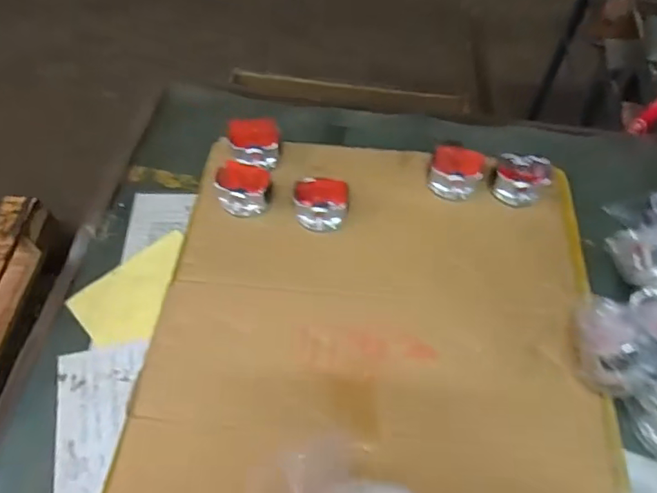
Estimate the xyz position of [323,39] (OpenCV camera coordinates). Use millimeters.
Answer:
(-19, -853, 2098)

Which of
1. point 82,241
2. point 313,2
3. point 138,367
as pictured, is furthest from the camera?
point 313,2

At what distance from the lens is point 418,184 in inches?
28.11

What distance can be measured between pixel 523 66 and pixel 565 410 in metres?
1.81

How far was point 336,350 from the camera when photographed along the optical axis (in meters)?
0.57

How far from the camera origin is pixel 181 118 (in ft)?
2.46

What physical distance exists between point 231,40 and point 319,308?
185.2 cm

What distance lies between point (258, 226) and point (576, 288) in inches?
15.72

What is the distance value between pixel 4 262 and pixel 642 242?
4.350 ft

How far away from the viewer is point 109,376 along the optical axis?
56.0 cm

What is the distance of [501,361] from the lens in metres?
0.55

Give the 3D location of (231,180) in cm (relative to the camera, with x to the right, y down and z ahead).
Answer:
(-12.8, -8.6, 66.6)

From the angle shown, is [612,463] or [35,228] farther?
[35,228]

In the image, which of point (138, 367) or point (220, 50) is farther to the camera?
point (220, 50)

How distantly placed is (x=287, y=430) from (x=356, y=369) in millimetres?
96

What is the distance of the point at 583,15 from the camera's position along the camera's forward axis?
1228 millimetres

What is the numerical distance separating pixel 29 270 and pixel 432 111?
1.09 metres

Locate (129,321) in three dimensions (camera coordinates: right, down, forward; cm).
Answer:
(-23.3, 8.7, 59.5)

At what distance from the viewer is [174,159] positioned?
28.91 inches

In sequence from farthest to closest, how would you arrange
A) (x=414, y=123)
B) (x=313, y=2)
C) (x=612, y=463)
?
1. (x=313, y=2)
2. (x=414, y=123)
3. (x=612, y=463)

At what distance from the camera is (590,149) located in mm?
757

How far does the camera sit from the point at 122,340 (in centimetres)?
58.5

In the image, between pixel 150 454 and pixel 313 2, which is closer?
pixel 150 454
